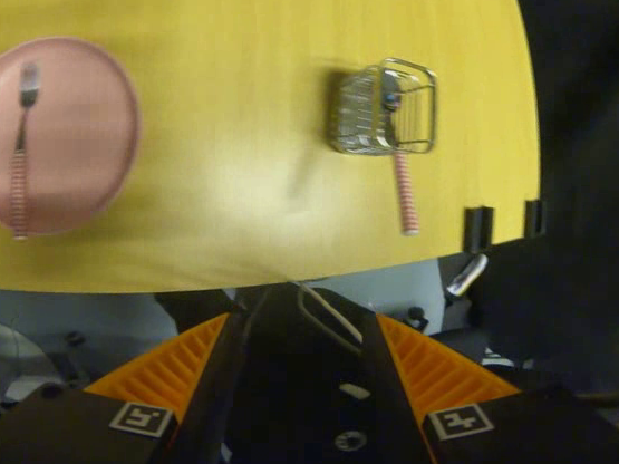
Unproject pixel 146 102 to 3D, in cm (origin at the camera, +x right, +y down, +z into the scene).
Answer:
(-16.9, -14.7, 32.5)

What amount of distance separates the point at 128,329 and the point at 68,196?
3.026 ft

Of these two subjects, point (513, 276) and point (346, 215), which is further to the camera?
point (513, 276)

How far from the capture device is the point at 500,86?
520 mm

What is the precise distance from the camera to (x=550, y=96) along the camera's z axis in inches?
35.35

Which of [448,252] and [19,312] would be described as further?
[19,312]

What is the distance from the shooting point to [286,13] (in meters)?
0.357

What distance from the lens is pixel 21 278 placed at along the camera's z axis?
0.991 feet

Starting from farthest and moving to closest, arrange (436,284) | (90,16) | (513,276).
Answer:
(436,284) > (513,276) > (90,16)

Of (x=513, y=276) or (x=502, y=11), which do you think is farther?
(x=513, y=276)

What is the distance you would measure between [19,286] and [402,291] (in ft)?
4.494

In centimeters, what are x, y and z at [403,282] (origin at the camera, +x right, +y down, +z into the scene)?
(38.0, 24.6, 145.9)

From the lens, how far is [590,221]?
93.1 centimetres

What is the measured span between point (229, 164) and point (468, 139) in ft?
1.184

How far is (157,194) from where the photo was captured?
35.0 cm

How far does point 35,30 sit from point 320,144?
37.2cm

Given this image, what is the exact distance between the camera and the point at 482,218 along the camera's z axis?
1.721 feet

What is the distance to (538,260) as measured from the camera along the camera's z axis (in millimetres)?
1172

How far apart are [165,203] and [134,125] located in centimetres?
9.6

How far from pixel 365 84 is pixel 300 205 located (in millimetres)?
170

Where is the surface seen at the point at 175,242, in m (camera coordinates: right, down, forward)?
(-0.140, 0.016, 0.366)

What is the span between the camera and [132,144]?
31.5cm

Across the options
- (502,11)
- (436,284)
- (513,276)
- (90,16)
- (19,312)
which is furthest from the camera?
(436,284)
